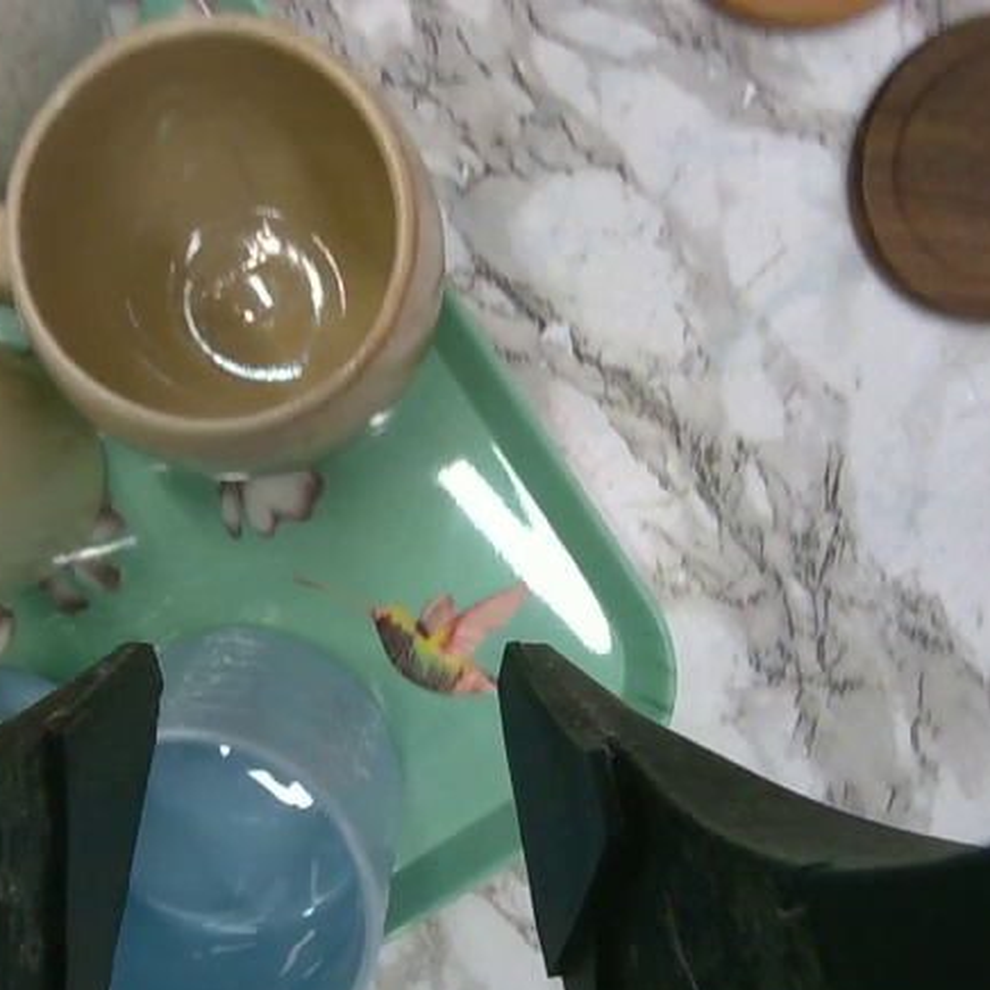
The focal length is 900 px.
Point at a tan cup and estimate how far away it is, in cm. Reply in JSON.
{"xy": [212, 244], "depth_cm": 25.2}
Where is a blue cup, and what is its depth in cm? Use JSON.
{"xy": [271, 800], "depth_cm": 28.6}
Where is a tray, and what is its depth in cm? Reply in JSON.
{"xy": [459, 505], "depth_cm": 27.7}
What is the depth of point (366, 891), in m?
0.199
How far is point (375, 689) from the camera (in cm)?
28.3
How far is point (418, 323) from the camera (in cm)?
19.6
